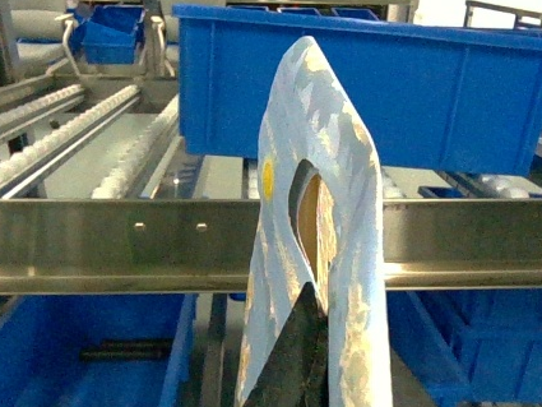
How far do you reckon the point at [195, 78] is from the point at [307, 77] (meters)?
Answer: Roughly 0.496 meters
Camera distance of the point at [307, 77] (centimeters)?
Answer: Roughly 10.9 centimeters
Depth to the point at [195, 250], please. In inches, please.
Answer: Roughly 19.9 inches
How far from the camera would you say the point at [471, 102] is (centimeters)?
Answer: Roughly 59.9 centimeters
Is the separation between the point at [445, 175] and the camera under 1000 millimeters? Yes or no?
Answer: Yes
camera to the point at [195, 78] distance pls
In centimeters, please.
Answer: Roughly 58.2 centimeters
